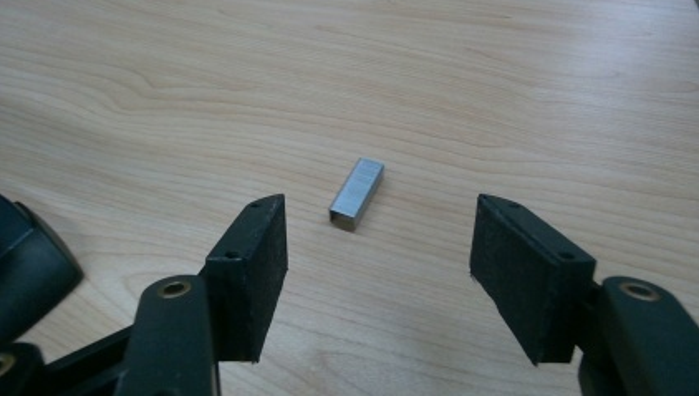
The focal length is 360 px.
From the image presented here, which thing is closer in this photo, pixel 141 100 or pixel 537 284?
pixel 537 284

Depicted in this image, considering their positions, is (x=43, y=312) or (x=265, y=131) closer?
(x=43, y=312)

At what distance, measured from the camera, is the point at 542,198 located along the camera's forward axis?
16.9 centimetres

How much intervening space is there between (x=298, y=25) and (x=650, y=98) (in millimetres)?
242

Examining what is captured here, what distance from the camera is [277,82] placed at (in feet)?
0.77

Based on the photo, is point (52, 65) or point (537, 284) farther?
point (52, 65)

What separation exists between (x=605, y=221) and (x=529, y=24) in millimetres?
186

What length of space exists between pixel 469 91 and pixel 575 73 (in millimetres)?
74

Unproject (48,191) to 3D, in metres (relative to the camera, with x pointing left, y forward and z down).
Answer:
(0.154, 0.183, -0.003)

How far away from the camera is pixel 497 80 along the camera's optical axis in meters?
0.23

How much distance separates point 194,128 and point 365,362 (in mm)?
160

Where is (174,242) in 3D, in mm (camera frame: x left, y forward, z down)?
(78, 161, 20)

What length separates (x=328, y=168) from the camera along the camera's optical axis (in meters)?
0.19

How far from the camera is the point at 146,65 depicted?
254 millimetres

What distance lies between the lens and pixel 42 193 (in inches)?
7.16

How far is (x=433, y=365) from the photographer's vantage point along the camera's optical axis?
0.411 ft

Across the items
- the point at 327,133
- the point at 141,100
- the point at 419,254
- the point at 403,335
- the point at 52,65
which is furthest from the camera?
the point at 52,65

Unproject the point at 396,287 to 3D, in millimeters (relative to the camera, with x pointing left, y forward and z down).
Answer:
(-19, 144, 36)

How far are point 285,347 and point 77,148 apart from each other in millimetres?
171

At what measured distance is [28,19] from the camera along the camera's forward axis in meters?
0.31

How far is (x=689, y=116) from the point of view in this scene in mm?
201

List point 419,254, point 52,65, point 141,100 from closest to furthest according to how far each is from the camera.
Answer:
point 419,254 → point 141,100 → point 52,65

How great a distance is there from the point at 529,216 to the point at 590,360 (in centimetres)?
3.3
